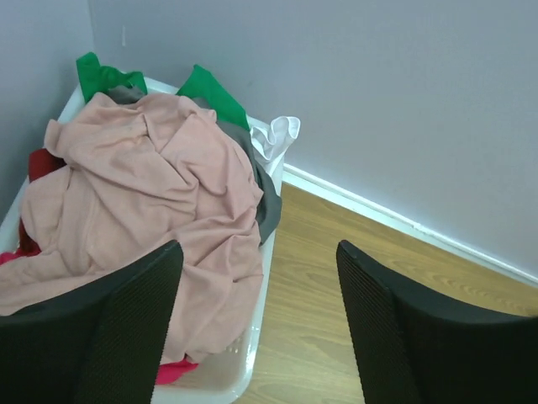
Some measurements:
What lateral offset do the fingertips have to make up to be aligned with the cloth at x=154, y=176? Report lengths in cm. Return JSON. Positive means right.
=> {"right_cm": -9.9}
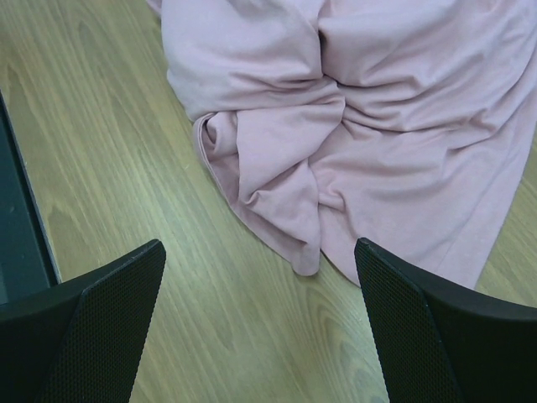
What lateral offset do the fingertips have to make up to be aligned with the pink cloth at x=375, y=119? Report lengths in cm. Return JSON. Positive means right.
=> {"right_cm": 9.7}
